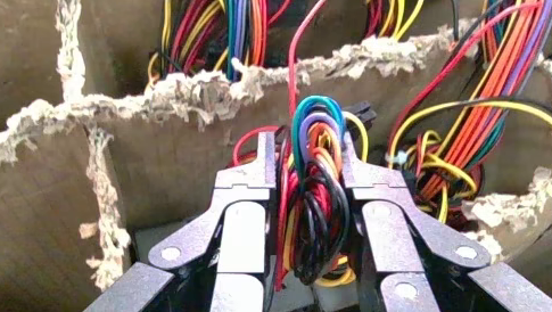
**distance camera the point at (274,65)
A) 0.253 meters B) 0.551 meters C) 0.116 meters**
A)

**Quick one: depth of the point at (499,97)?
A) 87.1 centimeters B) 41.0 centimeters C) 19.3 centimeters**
C)

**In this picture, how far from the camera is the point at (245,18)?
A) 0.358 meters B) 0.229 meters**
B)

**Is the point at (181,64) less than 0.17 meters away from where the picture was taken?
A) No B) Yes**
A)

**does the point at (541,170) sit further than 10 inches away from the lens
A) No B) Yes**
A)

